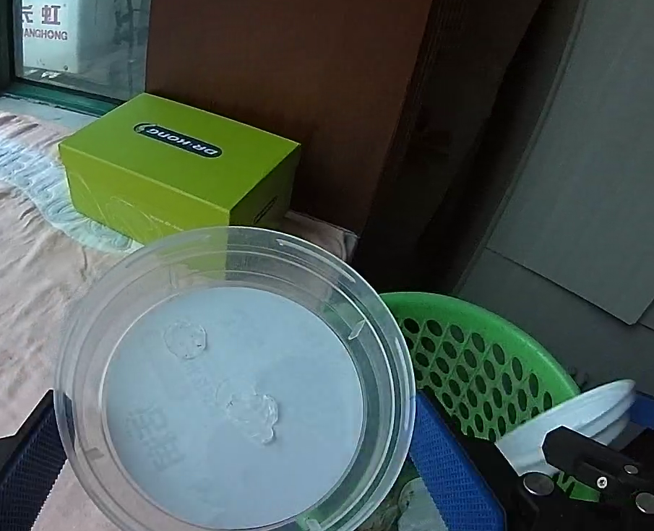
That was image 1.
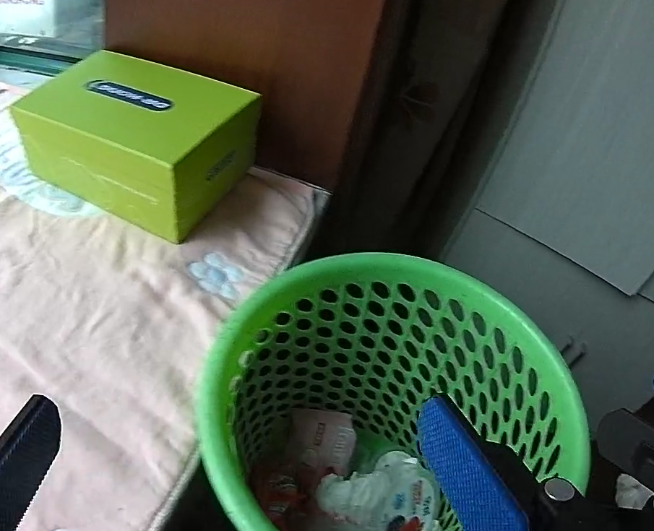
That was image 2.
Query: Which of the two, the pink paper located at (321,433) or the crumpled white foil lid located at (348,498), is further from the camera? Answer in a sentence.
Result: For the pink paper located at (321,433) versus the crumpled white foil lid located at (348,498), the deeper object is the pink paper.
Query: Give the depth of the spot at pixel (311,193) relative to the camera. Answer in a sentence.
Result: The depth of the spot at pixel (311,193) is 457 millimetres.
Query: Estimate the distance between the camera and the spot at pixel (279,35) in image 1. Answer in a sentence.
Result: The range from the camera to the spot at pixel (279,35) in image 1 is 407 millimetres.
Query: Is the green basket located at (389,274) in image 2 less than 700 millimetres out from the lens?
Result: Yes
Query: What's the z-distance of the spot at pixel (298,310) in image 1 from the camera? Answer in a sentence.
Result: Seen from the camera, the spot at pixel (298,310) in image 1 lies at a depth of 127 millimetres.
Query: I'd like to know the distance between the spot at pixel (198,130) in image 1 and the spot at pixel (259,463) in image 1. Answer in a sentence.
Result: The 3D distance between the spot at pixel (198,130) in image 1 and the spot at pixel (259,463) in image 1 comes to 383 millimetres.
